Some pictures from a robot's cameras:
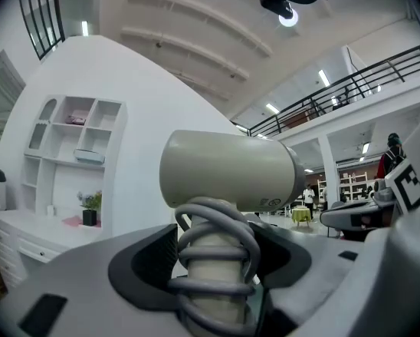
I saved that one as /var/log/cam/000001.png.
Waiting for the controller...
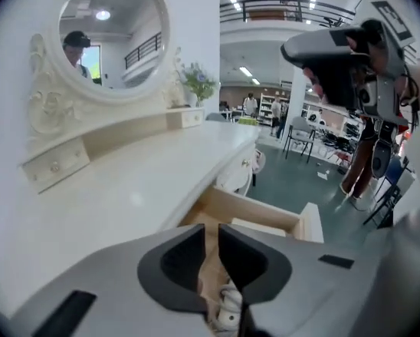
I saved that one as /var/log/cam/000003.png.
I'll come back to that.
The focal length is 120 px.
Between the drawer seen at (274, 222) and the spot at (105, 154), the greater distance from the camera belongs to the spot at (105, 154).
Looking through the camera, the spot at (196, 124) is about 57 centimeters away.
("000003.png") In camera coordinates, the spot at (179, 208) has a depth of 14 centimeters.
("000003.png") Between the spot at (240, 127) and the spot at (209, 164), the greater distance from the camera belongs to the spot at (240, 127).
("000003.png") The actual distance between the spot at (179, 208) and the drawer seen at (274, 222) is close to 20 centimeters.
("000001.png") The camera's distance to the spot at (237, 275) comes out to 7 centimeters.
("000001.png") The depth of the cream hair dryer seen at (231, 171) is 10 centimeters.
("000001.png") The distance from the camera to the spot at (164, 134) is 124 centimeters.
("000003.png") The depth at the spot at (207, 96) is 62 centimeters.
